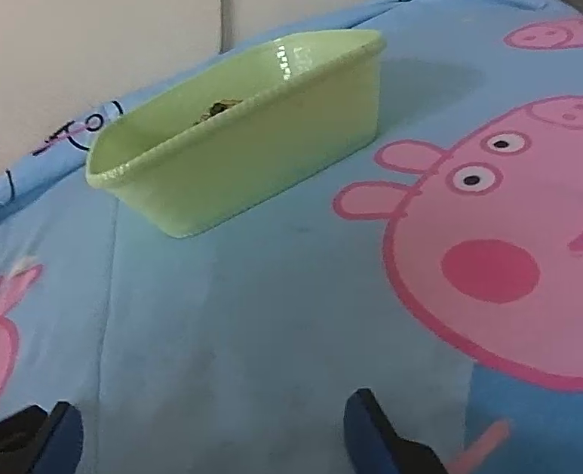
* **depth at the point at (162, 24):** 484 millimetres
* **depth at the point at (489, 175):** 191 millimetres
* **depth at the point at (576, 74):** 239 millimetres
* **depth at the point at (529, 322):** 127 millimetres
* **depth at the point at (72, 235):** 318 millimetres
